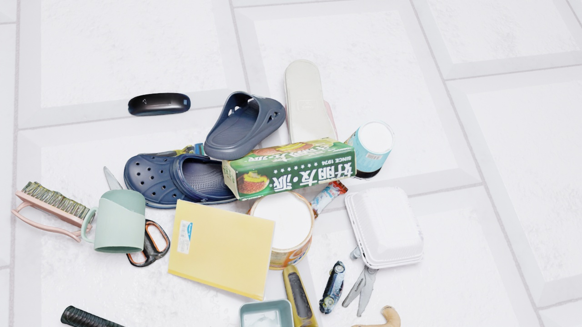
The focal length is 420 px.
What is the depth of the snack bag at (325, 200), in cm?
89.2
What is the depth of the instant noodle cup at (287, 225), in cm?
81.1
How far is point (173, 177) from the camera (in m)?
0.79
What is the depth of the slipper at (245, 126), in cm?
84.7
